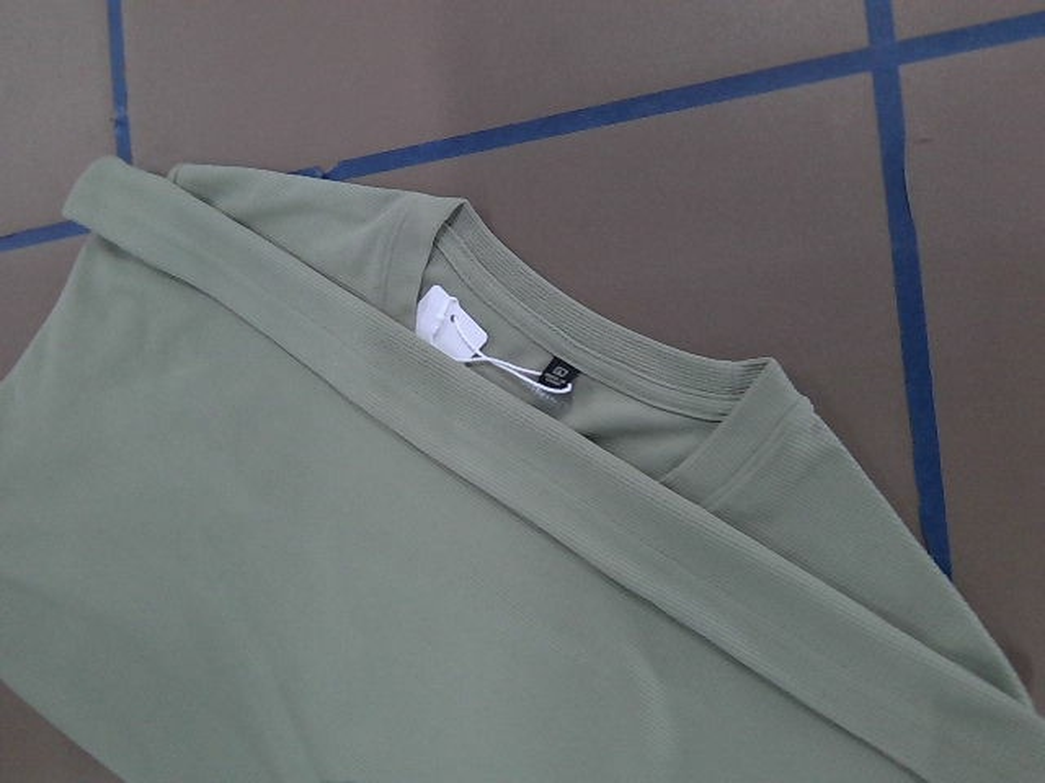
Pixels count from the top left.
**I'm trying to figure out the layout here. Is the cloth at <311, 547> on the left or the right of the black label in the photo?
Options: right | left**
left

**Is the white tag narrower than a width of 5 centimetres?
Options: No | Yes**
Yes

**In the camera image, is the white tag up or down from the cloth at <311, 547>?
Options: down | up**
up

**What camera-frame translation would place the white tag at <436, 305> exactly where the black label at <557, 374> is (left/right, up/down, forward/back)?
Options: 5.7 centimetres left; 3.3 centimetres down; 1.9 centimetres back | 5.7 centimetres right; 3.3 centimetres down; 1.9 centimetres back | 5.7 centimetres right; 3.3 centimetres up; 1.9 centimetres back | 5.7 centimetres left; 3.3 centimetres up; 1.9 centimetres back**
5.7 centimetres right; 3.3 centimetres down; 1.9 centimetres back

